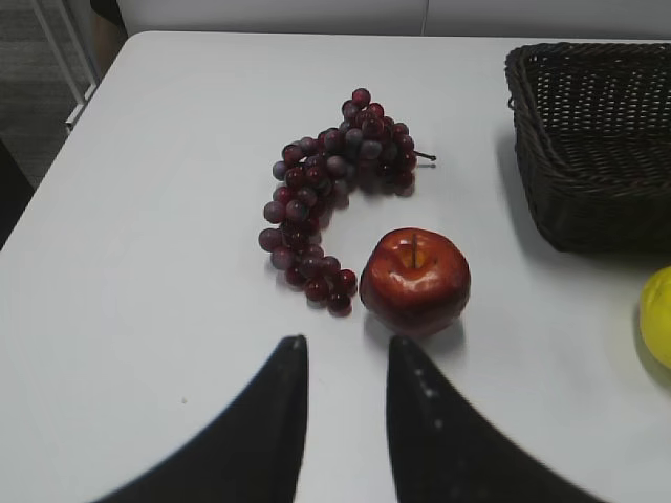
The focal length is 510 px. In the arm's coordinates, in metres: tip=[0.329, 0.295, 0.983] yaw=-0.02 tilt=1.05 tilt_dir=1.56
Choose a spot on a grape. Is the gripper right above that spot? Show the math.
Grape: pixel (268, 236)
Going straight down, the gripper lands: below the image
Error right in the image ≈ -0.057 m
Error up in the image ≈ 0.203 m
Image right, in the arm's axes = (cos(yaw), sin(yaw)) = (cos(-0.02), sin(-0.02)) = (1.000, -0.020)
Image up, in the arm's axes = (-sin(yaw), cos(yaw)) = (0.020, 1.000)
Move = error right × image right + error up × image up = -0.057 × (1.000, -0.020) + 0.203 × (0.020, 1.000) = (-0.053, 0.204) m
New position = tip + move = (0.329, 0.295) + (-0.053, 0.204) = (0.276, 0.499) m
Distance to move = √((-0.053)² + 0.204²) = 0.211 m
Lined up (within 0.02 m)? 0.211 ≥ 0.02, so no
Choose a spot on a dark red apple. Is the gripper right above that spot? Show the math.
Dark red apple: pixel (415, 277)
Going straight down, the gripper lands: below the image
Error right in the image ≈ 0.046 m
Error up in the image ≈ 0.136 m
Image right, in the arm's axes = (cos(yaw), sin(yaw)) = (cos(-0.02), sin(-0.02)) = (1.000, -0.020)
Image up, in the arm's axes = (-sin(yaw), cos(yaw)) = (0.020, 1.000)
Move = error right × image right + error up × image up = 0.046 × (1.000, -0.020) + 0.136 × (0.020, 1.000) = (0.049, 0.135) m
New position = tip + move = (0.329, 0.295) + (0.049, 0.135) = (0.378, 0.430) m
Distance to move = √(0.049² + 0.135²) = 0.144 m
Lined up (within 0.02 m)? 0.144 ≥ 0.02, so no
